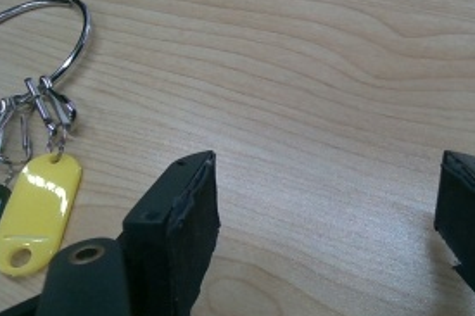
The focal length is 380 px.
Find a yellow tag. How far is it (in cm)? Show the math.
Location: (30, 233)
Opposite edges: (13, 274), (60, 156)
Size in pixels = √((60 - 13)² + (274 - 156)²) = 127 px
Actual size ≈ 4.6 cm
Depth = focal length × actual size / size in pixels = 380 × 4.6 / 127 = 13.8 cm
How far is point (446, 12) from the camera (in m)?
0.160
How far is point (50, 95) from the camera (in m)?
0.166
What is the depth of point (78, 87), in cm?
17.7
